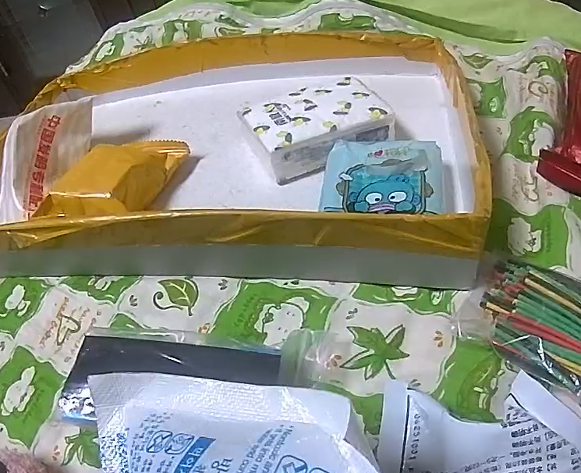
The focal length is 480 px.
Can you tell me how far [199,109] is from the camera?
32.7cm

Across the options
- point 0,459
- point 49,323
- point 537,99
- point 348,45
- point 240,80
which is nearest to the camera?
point 0,459

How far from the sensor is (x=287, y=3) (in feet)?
1.233

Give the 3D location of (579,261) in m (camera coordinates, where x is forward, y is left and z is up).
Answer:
(0.187, -0.129, -0.002)

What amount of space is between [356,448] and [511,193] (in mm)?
187

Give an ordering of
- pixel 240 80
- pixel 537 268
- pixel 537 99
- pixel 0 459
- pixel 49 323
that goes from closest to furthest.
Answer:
pixel 0 459, pixel 537 268, pixel 49 323, pixel 537 99, pixel 240 80

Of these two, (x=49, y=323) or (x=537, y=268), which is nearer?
(x=537, y=268)

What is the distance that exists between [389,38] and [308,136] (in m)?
0.117

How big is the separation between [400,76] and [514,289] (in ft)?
0.617

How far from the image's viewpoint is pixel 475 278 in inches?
7.37

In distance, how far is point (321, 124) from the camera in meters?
0.246

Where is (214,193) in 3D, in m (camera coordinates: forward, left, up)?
(0.258, 0.040, 0.024)

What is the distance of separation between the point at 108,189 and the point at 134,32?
0.262 m

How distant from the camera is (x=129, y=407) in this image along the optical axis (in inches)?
4.39

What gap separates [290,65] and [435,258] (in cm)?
20.2

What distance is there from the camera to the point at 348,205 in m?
0.209

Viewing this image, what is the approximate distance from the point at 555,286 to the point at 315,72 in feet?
0.726

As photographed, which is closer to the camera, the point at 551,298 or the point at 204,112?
the point at 551,298

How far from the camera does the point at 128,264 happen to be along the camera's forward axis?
216 millimetres

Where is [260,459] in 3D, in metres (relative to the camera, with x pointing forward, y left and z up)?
(0.091, 0.005, -0.045)

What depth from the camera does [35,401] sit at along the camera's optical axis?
0.590 ft

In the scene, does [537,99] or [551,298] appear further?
[537,99]

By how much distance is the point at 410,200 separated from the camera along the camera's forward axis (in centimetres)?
20.4
